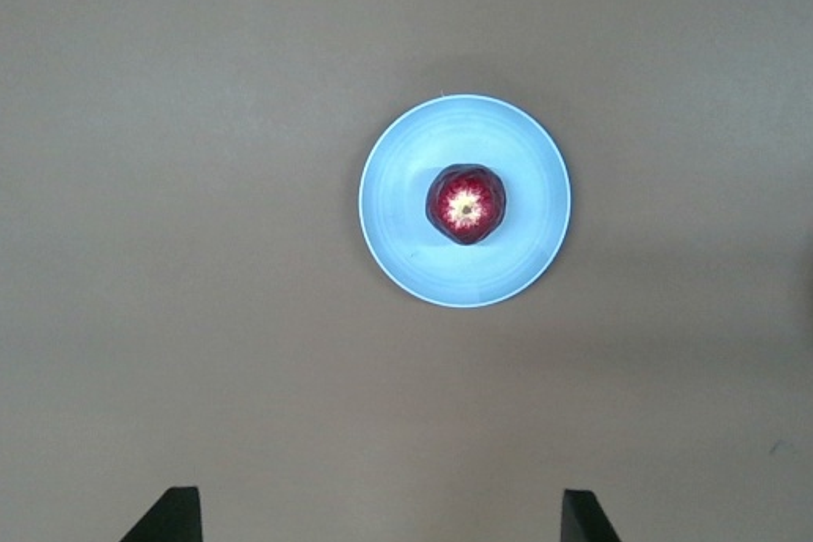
**Would a computed width ratio of the apple over the blue plate seen at 457,129 above one be a mistake?
(A) no (B) yes**
(B)

**Which of the blue plate seen at 457,129 or the apple would throw a shadow covering less area if both stood equally far from a single light?
(A) the blue plate (B) the apple**
(B)

